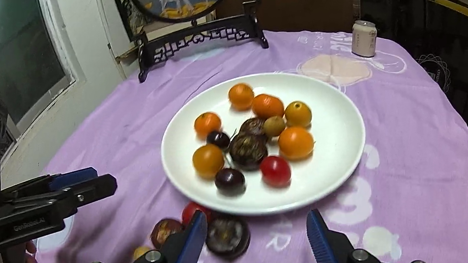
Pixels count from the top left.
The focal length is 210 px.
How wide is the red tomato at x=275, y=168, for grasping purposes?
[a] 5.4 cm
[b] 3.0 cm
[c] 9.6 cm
b
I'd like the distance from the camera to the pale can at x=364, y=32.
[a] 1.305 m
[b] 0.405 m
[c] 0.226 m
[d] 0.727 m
b
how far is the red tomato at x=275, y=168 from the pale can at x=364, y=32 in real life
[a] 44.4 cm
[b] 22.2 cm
a
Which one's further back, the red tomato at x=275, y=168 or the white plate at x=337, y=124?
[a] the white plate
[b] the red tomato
a
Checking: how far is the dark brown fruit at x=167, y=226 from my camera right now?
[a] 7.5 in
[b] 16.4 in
a
